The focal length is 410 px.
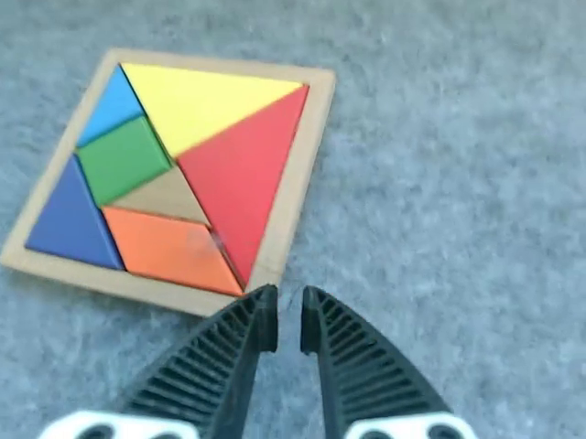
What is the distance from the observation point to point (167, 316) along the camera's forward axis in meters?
0.165

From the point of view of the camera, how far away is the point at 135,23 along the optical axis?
9.15 inches

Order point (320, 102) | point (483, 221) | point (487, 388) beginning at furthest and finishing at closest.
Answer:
point (320, 102) → point (483, 221) → point (487, 388)

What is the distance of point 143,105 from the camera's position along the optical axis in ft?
0.644

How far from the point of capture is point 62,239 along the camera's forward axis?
173 mm

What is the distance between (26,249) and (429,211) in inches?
6.65

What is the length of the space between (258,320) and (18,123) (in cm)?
18.4

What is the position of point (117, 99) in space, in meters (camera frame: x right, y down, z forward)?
(-0.090, -0.058, 0.200)

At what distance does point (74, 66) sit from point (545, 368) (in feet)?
0.853

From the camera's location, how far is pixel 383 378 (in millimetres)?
89

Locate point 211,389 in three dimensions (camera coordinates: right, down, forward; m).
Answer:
(-0.019, 0.035, 0.085)

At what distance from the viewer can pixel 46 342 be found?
0.167 metres

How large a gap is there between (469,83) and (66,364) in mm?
208

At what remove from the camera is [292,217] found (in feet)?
0.542

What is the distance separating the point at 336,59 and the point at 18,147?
6.48 inches

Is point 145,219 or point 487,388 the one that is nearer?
point 487,388

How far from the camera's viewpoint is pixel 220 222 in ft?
0.549

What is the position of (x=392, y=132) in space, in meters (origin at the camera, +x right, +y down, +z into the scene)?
(0.039, -0.039, 0.184)

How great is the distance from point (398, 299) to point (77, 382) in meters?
0.127

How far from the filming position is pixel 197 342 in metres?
0.099

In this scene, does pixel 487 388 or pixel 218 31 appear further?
pixel 218 31

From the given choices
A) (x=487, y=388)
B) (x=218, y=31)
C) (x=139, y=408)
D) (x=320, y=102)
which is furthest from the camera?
(x=218, y=31)

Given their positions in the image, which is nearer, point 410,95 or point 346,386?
point 346,386
